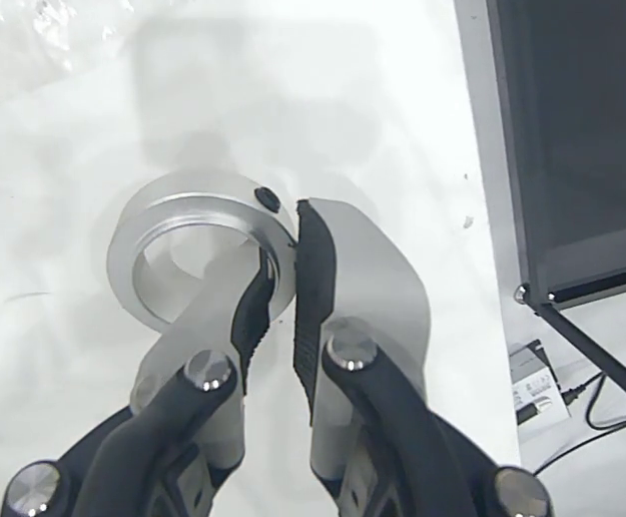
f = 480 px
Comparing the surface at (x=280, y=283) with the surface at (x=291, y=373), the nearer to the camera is the surface at (x=280, y=283).
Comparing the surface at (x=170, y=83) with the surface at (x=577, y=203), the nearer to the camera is the surface at (x=170, y=83).
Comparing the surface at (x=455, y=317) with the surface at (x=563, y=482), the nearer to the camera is the surface at (x=455, y=317).
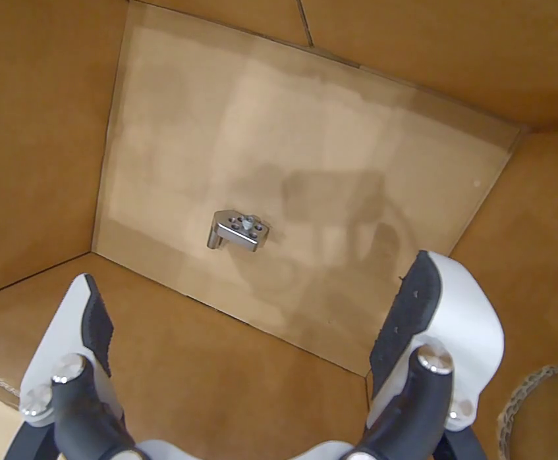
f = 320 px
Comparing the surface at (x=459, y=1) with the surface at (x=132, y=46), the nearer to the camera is the surface at (x=459, y=1).
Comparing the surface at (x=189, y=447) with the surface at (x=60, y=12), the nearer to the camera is the surface at (x=189, y=447).
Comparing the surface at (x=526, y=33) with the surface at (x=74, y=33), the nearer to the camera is the surface at (x=526, y=33).
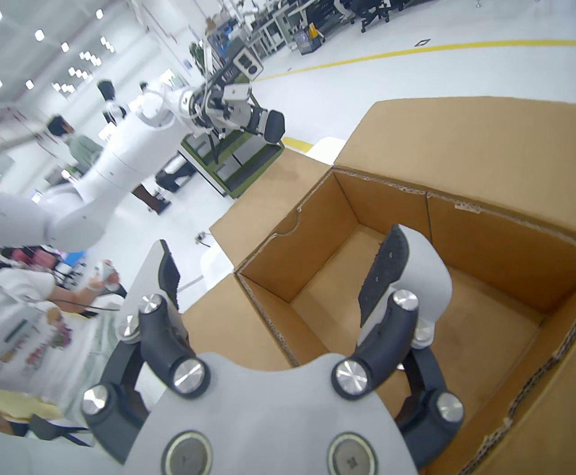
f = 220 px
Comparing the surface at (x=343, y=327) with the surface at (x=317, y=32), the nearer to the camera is the surface at (x=343, y=327).
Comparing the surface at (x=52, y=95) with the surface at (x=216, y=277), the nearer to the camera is the surface at (x=216, y=277).
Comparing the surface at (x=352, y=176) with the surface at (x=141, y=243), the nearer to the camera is the surface at (x=352, y=176).
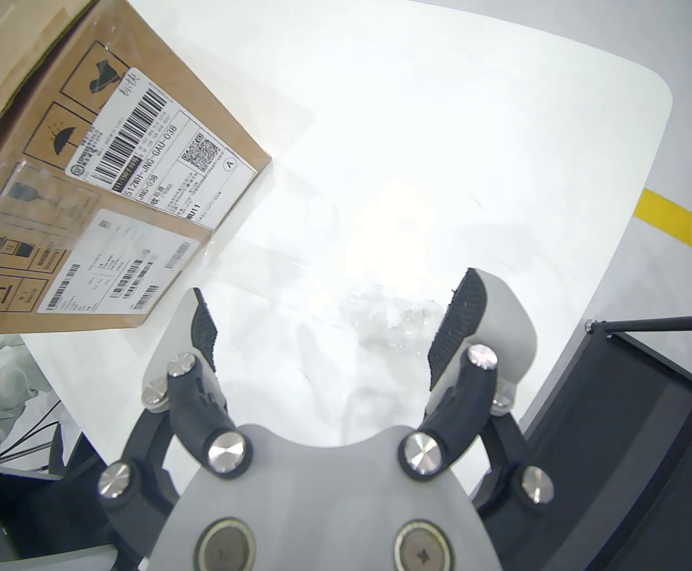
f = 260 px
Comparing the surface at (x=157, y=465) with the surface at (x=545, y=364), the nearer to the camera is the surface at (x=157, y=465).
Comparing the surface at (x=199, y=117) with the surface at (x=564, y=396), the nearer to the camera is the surface at (x=199, y=117).
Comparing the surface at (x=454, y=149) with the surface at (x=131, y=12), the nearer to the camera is the surface at (x=131, y=12).
